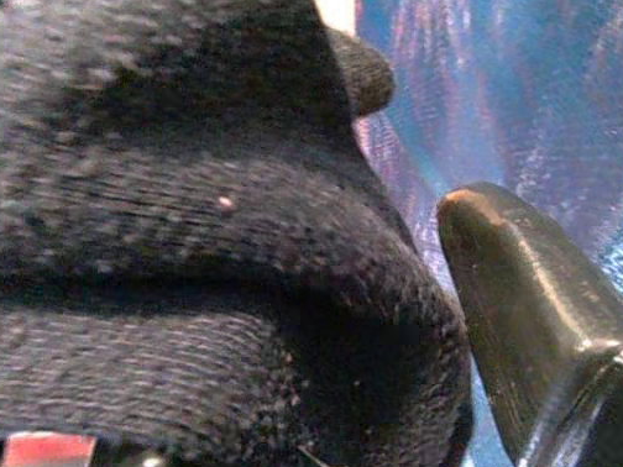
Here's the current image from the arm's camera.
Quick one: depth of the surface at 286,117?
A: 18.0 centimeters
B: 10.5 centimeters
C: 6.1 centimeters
C
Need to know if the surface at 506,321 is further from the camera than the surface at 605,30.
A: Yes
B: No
B
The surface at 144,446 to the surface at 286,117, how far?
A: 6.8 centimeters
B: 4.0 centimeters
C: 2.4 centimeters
B
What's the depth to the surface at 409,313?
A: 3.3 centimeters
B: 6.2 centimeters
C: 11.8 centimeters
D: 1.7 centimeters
B
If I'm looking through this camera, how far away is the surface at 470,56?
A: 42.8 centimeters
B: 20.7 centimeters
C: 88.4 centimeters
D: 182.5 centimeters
B
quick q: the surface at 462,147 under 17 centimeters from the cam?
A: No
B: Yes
A
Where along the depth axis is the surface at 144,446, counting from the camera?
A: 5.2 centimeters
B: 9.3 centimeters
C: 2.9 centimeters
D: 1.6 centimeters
A
